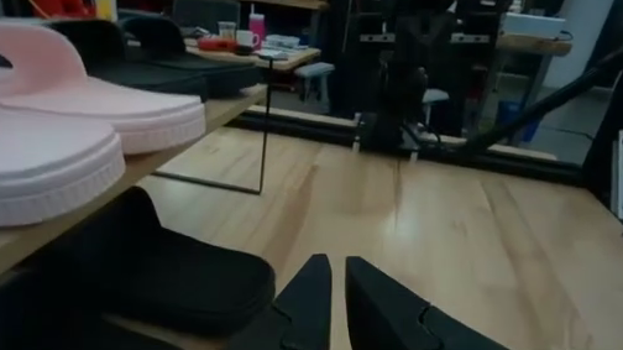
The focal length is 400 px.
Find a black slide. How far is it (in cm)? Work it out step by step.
Location: (229, 76)
Edges: (121, 21), (244, 87)
Span in pixels = √((244 − 121)² + (87 − 21)²) = 140 px
Physical span ≈ 14.8 cm
Depth = focal length × physical span ÷ span in pixels = 400 × 14.8 ÷ 140 = 42.3 cm
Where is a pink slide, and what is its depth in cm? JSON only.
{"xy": [157, 121], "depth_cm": 24.0}
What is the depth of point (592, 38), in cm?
363.8
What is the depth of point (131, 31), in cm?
42.5
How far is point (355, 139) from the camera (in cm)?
76.5
